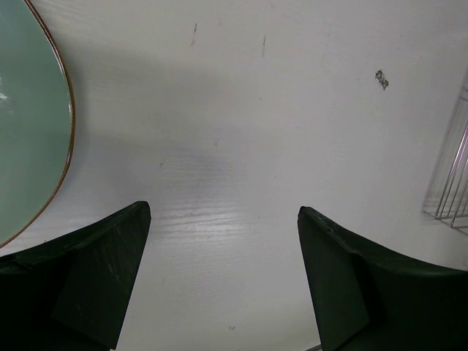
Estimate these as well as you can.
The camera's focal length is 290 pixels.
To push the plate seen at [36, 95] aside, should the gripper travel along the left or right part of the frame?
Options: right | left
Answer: left
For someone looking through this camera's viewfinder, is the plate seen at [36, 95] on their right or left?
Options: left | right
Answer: left
